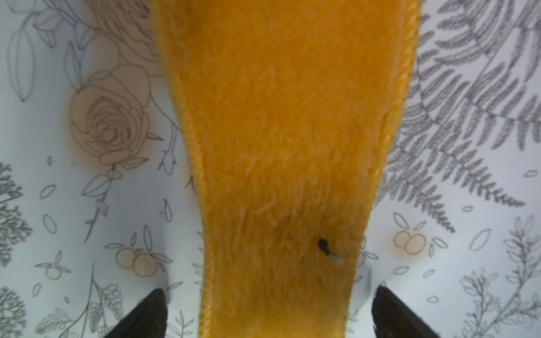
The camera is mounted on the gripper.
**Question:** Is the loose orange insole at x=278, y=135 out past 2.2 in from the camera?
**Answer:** Yep.

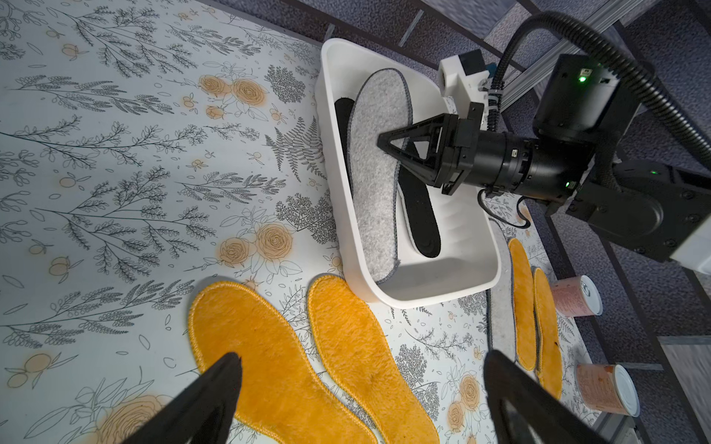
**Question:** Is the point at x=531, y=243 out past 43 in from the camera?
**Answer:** Nope.

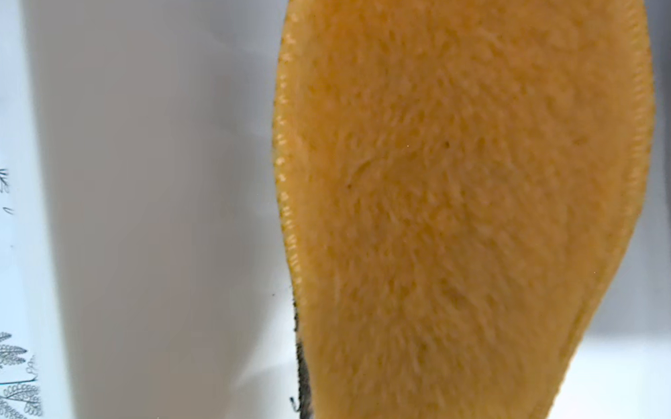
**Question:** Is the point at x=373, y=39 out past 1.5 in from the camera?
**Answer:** Yep.

